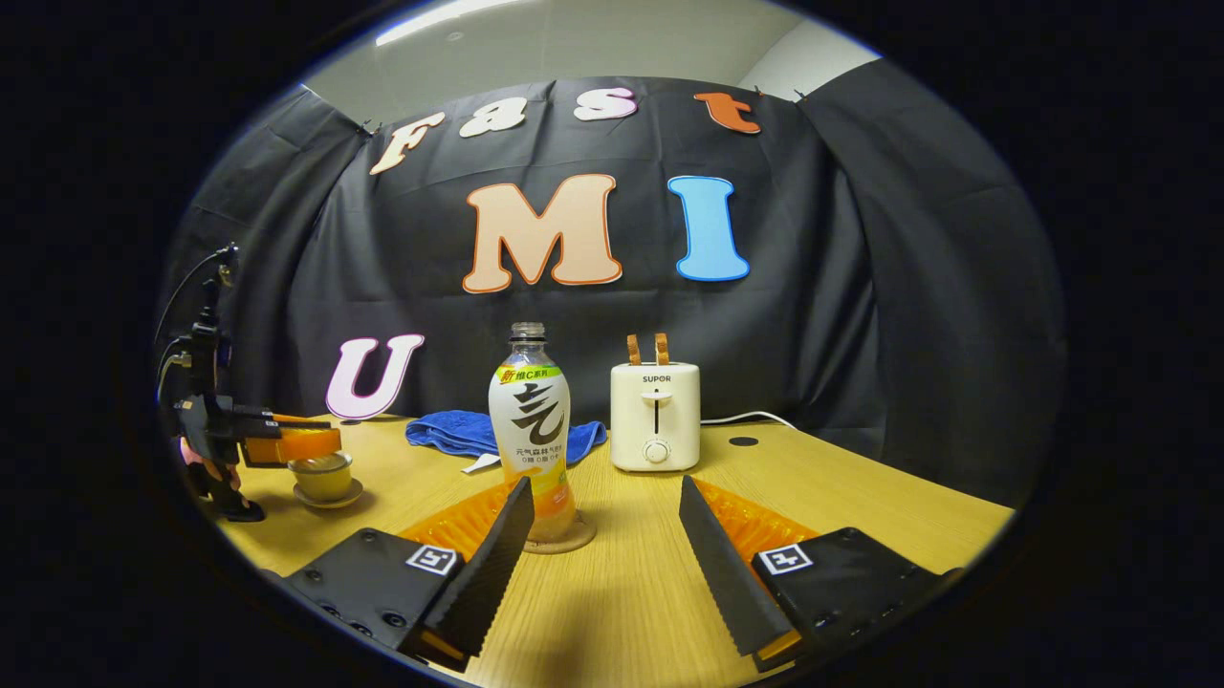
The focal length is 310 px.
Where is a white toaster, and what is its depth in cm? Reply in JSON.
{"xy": [656, 390], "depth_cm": 42.4}
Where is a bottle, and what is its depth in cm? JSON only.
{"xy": [529, 390], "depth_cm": 22.0}
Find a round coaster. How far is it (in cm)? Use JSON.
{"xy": [579, 533], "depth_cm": 25.4}
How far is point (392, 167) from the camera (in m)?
0.71
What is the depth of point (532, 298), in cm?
70.7
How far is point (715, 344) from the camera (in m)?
0.68
